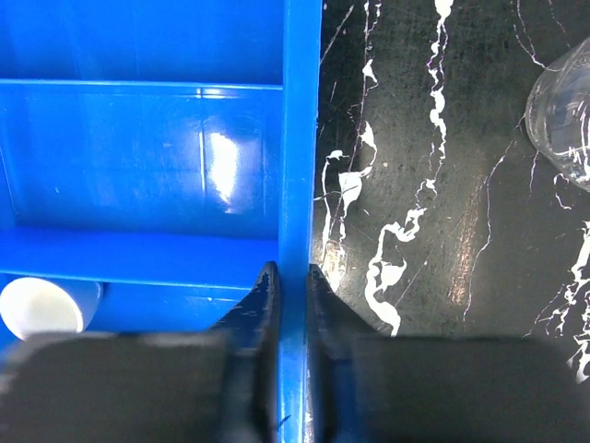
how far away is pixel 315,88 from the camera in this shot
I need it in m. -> The camera is 0.111 metres from pixel 315,88.
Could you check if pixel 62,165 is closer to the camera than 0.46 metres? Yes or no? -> Yes.
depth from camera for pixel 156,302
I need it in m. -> Approximately 0.234 metres.
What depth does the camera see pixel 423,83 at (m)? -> Pixel 423,83 sits about 0.190 metres away.
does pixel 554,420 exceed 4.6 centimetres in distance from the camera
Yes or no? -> No.
